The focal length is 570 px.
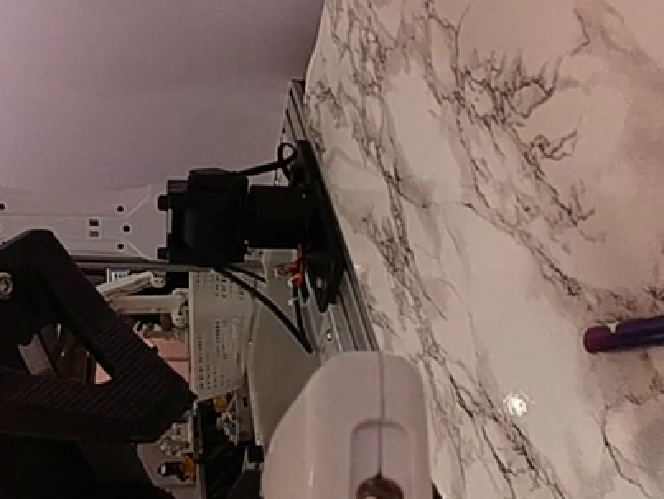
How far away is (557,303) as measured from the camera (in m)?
0.213

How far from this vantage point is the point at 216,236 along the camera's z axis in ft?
1.650

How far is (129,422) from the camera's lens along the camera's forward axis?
96 millimetres

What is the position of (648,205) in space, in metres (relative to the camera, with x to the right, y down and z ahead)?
(0.104, -0.013, 0.166)

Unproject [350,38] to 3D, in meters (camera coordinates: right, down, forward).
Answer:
(0.017, -0.184, 0.473)

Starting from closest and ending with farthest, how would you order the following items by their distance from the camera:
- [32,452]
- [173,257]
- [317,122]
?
[32,452]
[173,257]
[317,122]

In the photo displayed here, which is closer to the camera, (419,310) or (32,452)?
(32,452)

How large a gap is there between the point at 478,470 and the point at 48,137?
0.641 meters

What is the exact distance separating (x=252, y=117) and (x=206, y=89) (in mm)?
71

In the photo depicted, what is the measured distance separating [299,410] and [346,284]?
15.90 inches

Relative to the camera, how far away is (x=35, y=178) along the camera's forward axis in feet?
2.281

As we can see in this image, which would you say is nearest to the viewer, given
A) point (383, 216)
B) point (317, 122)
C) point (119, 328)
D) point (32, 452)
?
point (119, 328)

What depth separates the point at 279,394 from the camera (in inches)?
28.98

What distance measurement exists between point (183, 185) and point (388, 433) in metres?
0.454

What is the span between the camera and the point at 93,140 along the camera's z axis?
67.7 centimetres

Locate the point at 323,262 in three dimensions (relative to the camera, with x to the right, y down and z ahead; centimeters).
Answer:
(-0.7, 1.2, 50.6)

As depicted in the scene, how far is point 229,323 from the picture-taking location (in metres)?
0.931

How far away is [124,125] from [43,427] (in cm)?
64.0

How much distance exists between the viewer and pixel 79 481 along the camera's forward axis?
16.8 cm

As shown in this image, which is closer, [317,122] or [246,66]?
[317,122]

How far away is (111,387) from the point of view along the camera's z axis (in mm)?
102

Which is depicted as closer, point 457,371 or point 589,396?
point 589,396

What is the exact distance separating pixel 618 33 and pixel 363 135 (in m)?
0.274
